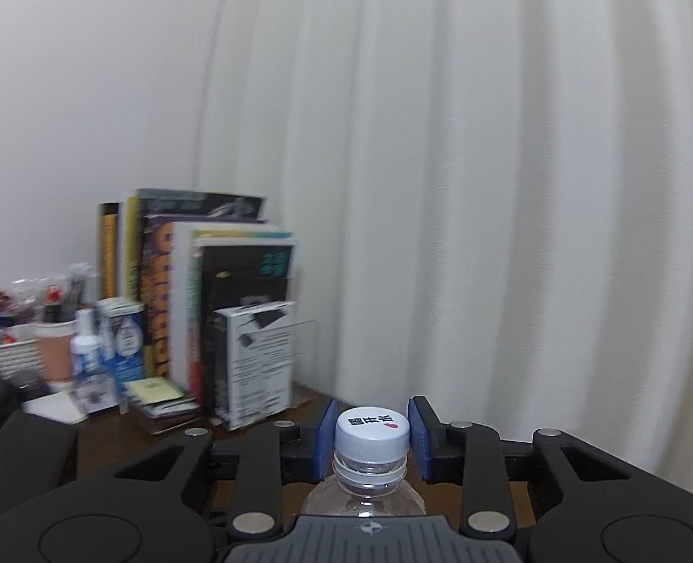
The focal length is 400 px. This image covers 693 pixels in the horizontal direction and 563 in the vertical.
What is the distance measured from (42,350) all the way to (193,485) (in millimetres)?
576

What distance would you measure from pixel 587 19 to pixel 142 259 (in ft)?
2.185

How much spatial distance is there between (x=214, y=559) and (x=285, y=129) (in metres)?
0.679

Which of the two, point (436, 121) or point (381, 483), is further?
point (436, 121)

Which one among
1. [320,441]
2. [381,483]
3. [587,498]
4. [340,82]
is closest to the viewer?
[587,498]

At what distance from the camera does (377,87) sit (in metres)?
0.535

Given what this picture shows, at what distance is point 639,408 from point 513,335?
19.3 cm

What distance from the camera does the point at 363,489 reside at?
0.418 ft

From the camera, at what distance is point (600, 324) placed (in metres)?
0.410

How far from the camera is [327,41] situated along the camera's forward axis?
584 mm

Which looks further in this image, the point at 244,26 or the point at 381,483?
the point at 244,26

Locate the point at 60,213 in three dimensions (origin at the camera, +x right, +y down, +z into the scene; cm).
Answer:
(-53.6, -13.6, 60.7)

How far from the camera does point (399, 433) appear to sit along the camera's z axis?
0.127 m

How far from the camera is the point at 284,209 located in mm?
642

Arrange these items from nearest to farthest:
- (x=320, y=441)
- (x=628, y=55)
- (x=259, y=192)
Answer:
(x=320, y=441), (x=628, y=55), (x=259, y=192)

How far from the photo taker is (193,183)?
82.6cm

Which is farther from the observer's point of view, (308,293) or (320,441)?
(308,293)

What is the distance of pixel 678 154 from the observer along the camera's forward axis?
327 mm

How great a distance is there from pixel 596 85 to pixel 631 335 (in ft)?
1.007

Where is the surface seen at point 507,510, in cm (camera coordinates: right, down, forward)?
(2.7, 3.9, 5.6)

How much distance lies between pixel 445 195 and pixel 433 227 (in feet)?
0.152

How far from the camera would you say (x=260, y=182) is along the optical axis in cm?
68.8

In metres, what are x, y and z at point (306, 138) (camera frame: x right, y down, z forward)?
(-0.067, -0.228, 0.615)
